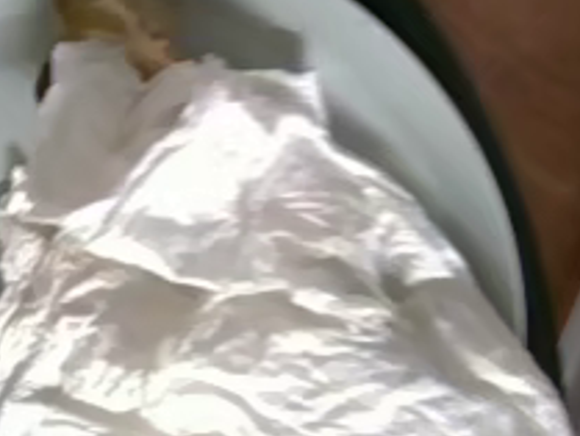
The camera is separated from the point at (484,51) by 25 cm.
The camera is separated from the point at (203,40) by 22 cm.
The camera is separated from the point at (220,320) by 19 cm.
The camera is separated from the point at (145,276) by 19 cm.
